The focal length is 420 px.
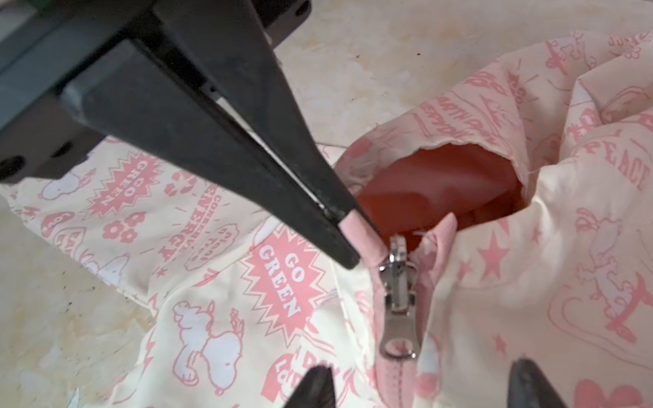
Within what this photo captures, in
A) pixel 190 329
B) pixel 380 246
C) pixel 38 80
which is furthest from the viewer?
pixel 190 329

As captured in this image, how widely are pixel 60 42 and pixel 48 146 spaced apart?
27mm

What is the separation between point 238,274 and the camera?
1.062 ft

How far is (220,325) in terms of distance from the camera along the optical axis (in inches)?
11.95

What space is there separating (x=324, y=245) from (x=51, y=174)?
0.245ft

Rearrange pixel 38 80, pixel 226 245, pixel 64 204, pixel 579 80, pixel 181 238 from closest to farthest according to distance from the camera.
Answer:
pixel 38 80
pixel 579 80
pixel 226 245
pixel 181 238
pixel 64 204

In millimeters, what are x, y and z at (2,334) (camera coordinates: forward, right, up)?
(412, -254, -96)

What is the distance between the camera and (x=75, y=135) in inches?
4.79

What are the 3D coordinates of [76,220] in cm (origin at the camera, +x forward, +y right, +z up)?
(44.4, -22.3, -1.1)

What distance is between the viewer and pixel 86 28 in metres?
0.10

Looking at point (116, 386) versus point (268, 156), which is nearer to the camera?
point (268, 156)

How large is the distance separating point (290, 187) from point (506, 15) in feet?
1.20

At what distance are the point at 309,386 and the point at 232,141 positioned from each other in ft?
0.19

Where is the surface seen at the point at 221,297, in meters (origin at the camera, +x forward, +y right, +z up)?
(0.316, -0.068, -0.059)

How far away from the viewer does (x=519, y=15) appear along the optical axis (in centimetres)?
37.3

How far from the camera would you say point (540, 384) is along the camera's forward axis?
0.265ft

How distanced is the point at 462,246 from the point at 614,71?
0.649 feet

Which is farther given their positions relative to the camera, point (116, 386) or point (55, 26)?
point (116, 386)

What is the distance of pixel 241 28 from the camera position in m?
0.11

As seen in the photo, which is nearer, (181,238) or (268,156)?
(268,156)

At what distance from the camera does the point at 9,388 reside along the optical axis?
37.8 cm

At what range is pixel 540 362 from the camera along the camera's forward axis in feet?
0.46

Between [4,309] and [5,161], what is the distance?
1.226 feet
